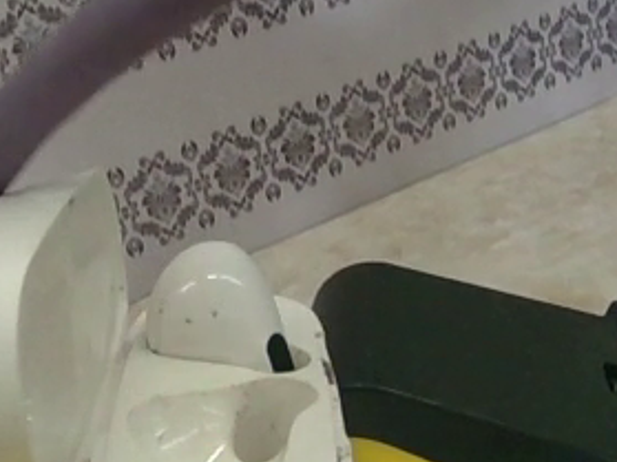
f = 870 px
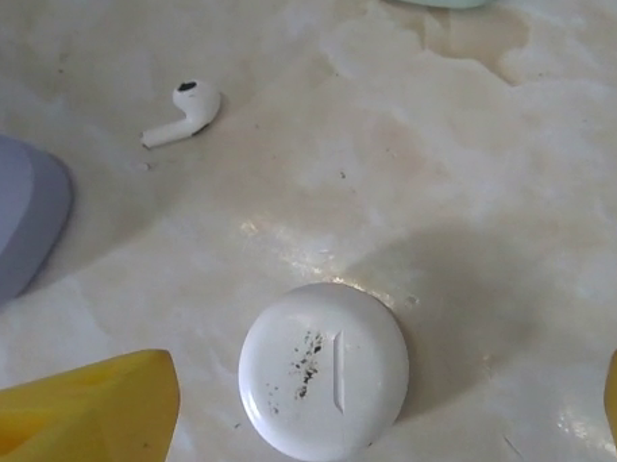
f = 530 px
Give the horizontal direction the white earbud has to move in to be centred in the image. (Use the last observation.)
right
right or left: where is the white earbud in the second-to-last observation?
left
